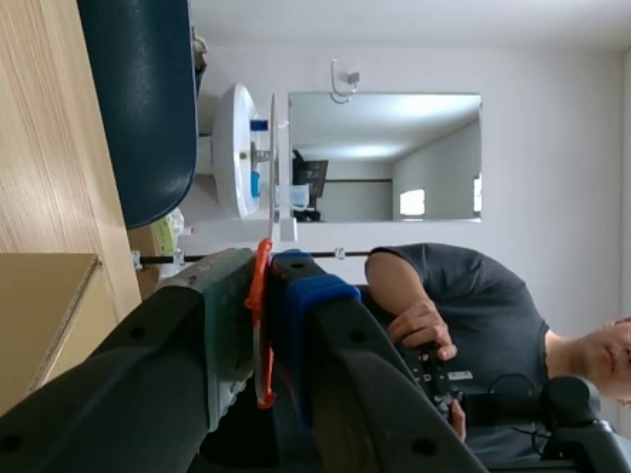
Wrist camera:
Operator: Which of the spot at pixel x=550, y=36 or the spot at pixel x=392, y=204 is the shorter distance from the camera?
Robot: The spot at pixel x=550, y=36
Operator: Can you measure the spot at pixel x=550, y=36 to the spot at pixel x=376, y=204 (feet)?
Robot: Approx. 3.9 feet
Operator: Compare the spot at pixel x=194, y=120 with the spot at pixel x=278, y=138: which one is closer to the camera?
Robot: The spot at pixel x=194, y=120
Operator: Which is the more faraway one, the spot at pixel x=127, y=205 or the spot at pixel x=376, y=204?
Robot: The spot at pixel x=376, y=204
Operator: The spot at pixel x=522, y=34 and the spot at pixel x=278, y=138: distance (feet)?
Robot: Approx. 4.1 feet
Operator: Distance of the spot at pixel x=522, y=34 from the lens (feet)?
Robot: Approx. 8.5 feet
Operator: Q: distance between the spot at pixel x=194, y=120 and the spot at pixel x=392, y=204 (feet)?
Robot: Approx. 8.3 feet
